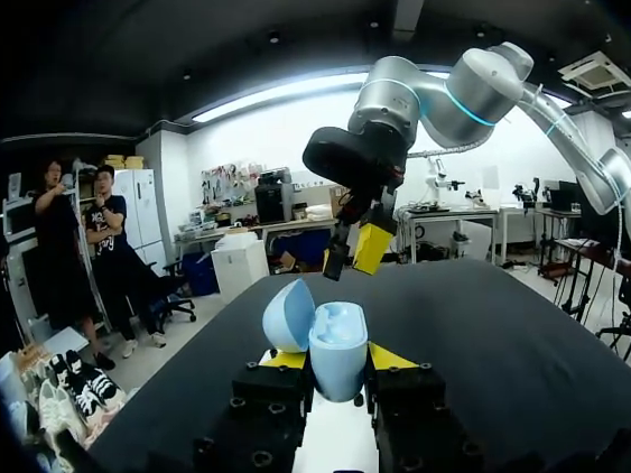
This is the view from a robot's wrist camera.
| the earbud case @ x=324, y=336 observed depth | 82 millimetres |
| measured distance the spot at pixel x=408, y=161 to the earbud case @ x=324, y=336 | 3058 millimetres |
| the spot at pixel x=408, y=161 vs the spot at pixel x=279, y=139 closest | the spot at pixel x=408, y=161 |
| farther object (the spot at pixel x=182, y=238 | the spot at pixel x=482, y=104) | the spot at pixel x=182, y=238 |
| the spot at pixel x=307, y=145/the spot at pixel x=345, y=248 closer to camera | the spot at pixel x=307, y=145 |
